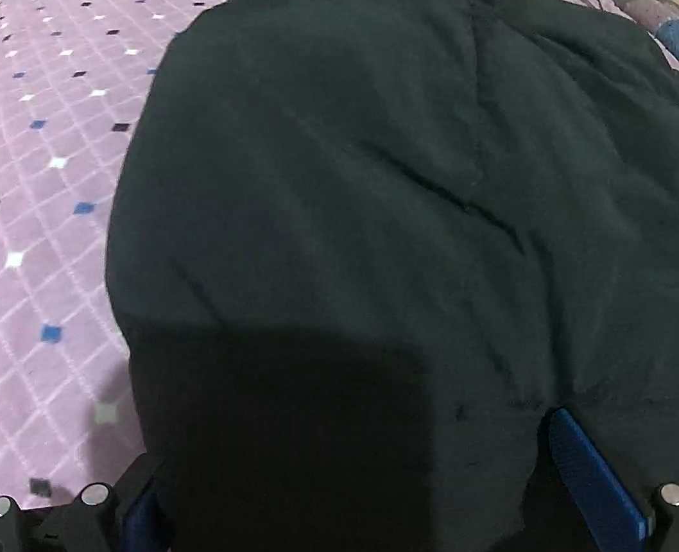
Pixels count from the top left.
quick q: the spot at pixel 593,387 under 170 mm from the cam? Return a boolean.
True
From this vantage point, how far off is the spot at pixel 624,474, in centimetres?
Approximately 6.5 cm
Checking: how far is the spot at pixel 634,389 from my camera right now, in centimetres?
Approximately 10.5 cm
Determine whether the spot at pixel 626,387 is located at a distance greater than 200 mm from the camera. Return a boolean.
False
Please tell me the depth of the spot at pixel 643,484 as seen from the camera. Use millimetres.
Approximately 60 mm
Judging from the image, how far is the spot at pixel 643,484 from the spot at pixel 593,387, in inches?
Approximately 1.9 in
